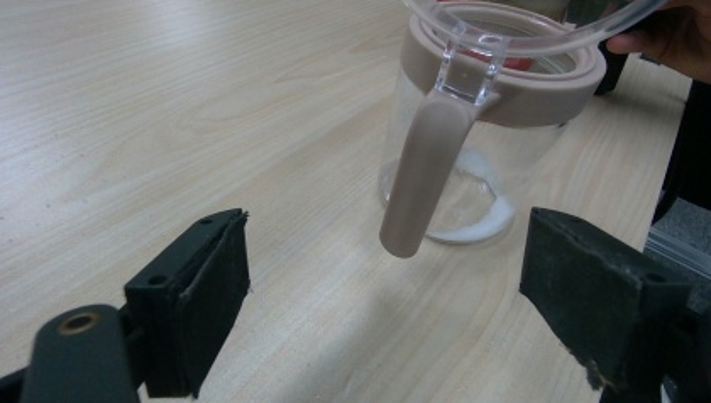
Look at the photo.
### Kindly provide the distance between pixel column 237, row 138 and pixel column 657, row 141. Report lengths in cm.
It comes to 30.7 centimeters.

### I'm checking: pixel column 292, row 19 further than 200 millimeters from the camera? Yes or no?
yes

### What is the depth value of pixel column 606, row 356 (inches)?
Approximately 2.6 inches.

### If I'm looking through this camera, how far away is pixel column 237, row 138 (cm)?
The depth is 22.5 centimeters.

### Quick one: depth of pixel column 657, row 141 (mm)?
Roughly 277 millimeters.

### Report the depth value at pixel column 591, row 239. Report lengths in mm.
Pixel column 591, row 239 sits about 75 millimeters away.

